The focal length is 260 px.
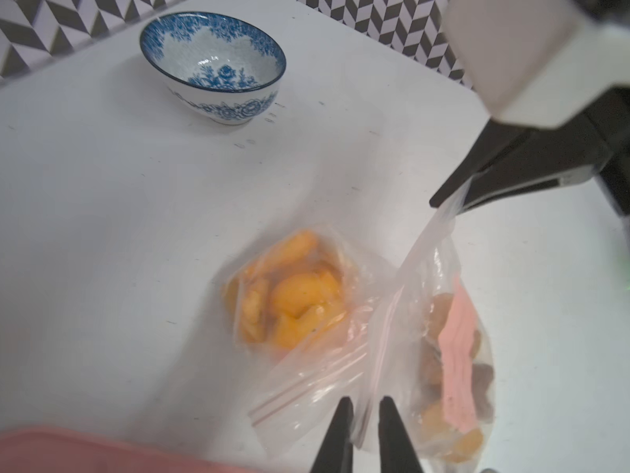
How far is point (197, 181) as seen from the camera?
10.04 inches

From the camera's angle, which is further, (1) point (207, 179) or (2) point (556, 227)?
(2) point (556, 227)

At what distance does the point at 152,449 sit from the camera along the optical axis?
157 mm

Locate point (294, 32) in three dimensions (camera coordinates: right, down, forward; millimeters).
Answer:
(-27, -288, 422)

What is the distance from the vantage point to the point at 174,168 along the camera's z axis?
0.851 ft

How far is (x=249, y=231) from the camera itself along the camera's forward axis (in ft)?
0.772

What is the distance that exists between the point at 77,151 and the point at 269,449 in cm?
26.9

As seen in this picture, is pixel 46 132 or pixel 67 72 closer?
pixel 46 132

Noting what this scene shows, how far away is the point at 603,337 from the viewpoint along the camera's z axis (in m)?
0.231

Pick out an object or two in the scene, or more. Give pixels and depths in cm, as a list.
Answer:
- table (118, 205): 23.4 cm

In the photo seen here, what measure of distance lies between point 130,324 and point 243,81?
238mm

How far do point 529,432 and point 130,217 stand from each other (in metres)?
0.350

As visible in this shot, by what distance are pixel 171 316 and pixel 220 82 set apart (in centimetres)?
22.2

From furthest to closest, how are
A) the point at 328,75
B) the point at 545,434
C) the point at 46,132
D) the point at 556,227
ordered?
the point at 328,75
the point at 556,227
the point at 46,132
the point at 545,434

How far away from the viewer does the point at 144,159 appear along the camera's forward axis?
26.0 centimetres

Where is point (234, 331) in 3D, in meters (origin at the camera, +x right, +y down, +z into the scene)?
(-0.053, 0.061, 0.187)

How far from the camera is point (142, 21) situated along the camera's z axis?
0.374 m

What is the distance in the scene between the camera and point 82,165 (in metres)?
0.248
